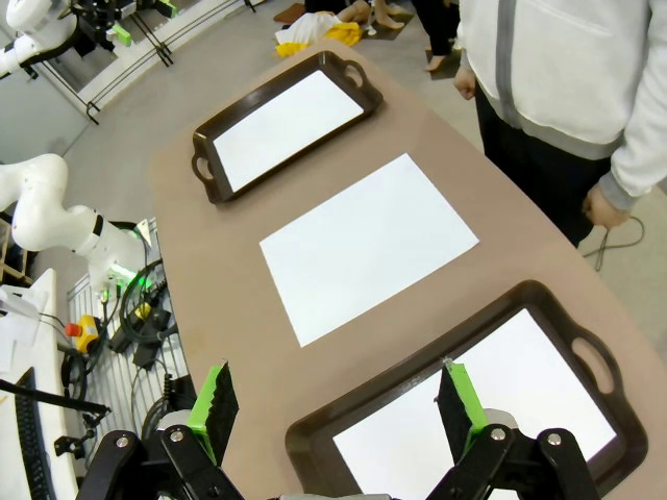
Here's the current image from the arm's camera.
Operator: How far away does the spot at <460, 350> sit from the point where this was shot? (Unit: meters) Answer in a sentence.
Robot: The spot at <460, 350> appears at a camera distance of 0.446 meters.
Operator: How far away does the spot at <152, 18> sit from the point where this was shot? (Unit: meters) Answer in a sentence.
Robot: The spot at <152, 18> appears at a camera distance of 2.996 meters.
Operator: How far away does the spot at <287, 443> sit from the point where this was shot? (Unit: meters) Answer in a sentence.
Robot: The spot at <287, 443> appears at a camera distance of 0.442 meters.
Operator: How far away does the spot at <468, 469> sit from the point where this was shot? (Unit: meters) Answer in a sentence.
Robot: The spot at <468, 469> appears at a camera distance of 0.083 meters.
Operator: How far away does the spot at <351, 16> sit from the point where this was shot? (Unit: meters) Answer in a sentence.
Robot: The spot at <351, 16> appears at a camera distance of 2.239 meters.
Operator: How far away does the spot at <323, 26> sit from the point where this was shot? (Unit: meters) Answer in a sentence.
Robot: The spot at <323, 26> appears at a camera distance of 2.296 meters.
